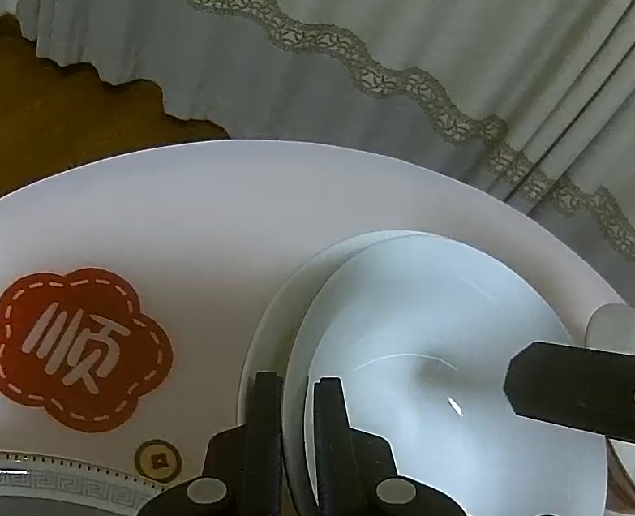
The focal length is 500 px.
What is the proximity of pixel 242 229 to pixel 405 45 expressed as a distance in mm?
863

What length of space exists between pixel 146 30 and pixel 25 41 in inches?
21.38

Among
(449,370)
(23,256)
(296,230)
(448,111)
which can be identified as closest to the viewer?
(449,370)

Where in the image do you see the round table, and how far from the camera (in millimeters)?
(212, 217), 264 millimeters

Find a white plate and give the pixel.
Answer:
(273, 346)

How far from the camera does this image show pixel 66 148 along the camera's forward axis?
116.9 centimetres

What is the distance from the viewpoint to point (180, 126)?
133.6cm

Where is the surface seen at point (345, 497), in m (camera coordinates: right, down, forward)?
(0.005, 0.040, 0.078)

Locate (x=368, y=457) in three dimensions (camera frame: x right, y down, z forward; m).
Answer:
(0.010, 0.037, 0.089)

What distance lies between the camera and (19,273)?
20.2 centimetres

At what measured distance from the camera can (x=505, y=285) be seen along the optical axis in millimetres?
154

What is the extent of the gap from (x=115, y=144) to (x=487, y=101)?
3.000 ft

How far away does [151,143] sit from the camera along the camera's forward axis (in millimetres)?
1269

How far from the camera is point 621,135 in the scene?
90.6 cm

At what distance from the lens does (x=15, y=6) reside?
1328 millimetres

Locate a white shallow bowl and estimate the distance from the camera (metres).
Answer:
(423, 330), 0.153 metres

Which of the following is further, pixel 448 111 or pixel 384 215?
pixel 448 111

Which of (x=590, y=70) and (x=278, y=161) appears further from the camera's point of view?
(x=590, y=70)

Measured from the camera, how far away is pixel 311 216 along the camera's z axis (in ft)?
0.944

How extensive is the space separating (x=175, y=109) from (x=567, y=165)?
3.282 ft
